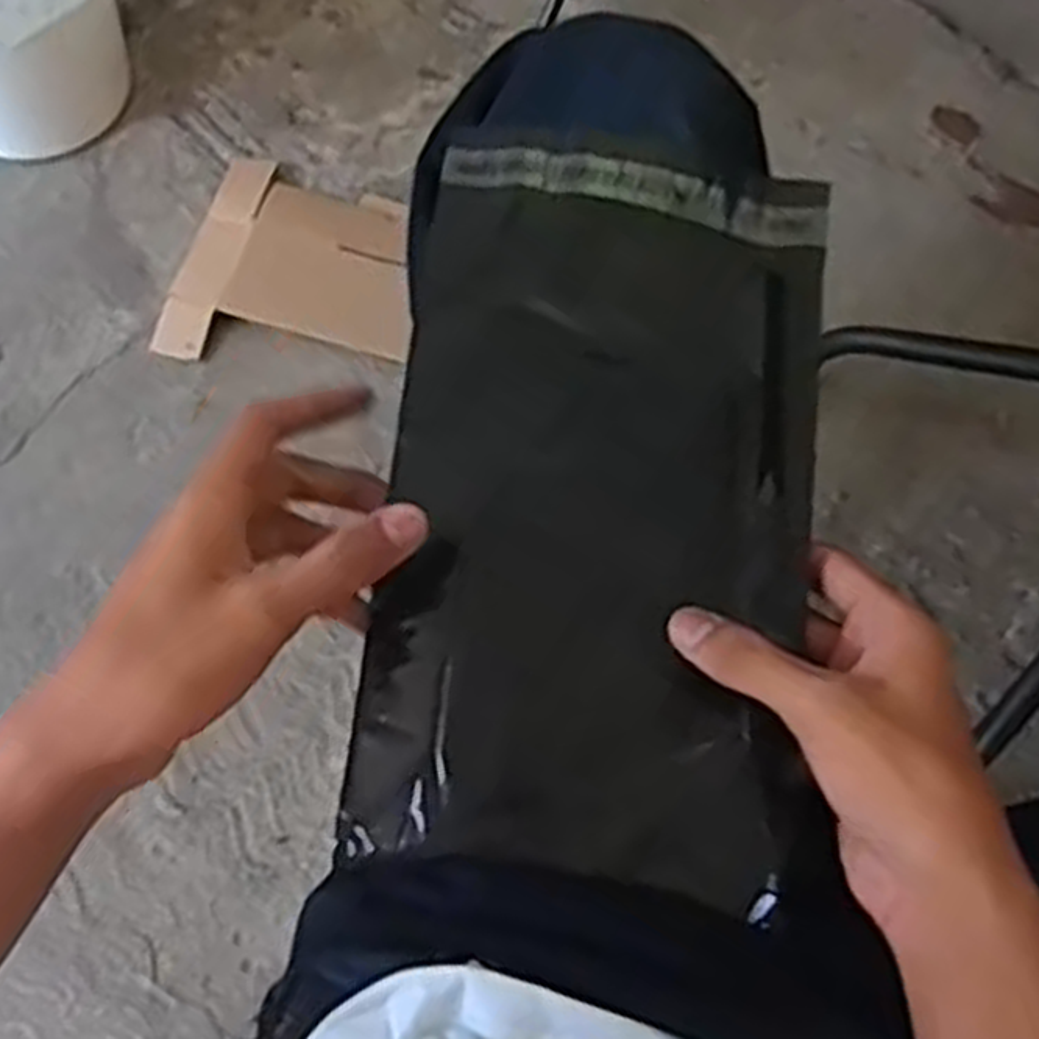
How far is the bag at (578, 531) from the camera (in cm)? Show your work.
Opposite edges: (662, 165), (568, 873)
Real span ≈ 27.5 cm
Span in the image = sqrt((662 - 568)^2 + (873 - 165)^2) = 714 px
Focal length ≈ 1210 px
Distance = focal length * real span / span in the image = 1210 * 27.5 / 714 = 46.6 cm
